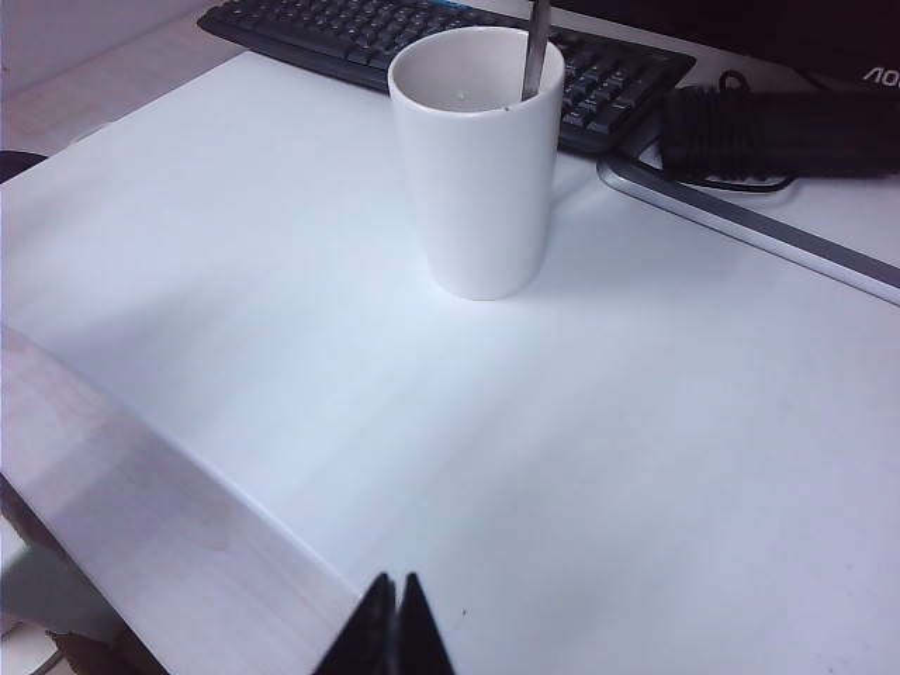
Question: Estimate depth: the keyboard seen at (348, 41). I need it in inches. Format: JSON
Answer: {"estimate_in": 21.3}

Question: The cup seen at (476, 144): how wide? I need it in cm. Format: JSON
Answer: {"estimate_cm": 7.3}

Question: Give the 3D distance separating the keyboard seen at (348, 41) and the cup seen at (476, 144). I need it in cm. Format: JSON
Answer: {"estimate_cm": 31.7}

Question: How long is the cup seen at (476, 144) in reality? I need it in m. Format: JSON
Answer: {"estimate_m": 0.142}

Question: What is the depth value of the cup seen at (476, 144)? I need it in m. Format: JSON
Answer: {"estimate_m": 0.289}

